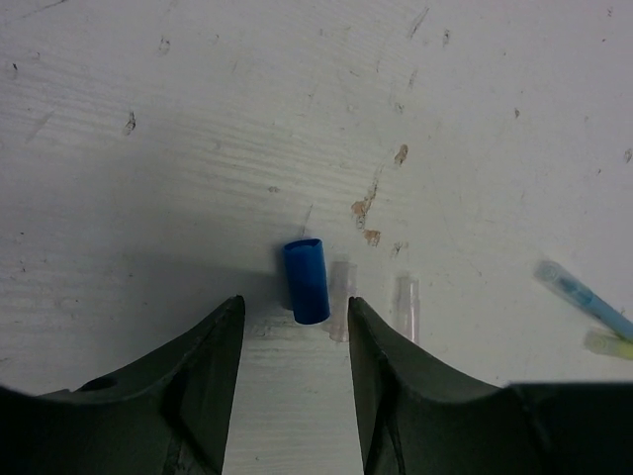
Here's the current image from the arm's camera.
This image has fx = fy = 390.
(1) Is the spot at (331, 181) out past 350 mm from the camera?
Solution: Nope.
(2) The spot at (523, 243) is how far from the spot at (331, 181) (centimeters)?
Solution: About 12.0 cm.
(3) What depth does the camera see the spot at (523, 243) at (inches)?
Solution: About 8.2 in.
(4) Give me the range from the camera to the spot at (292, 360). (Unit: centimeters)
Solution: About 16.6 cm.
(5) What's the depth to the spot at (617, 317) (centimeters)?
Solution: About 24.6 cm.
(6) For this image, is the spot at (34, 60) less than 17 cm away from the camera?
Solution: Yep.
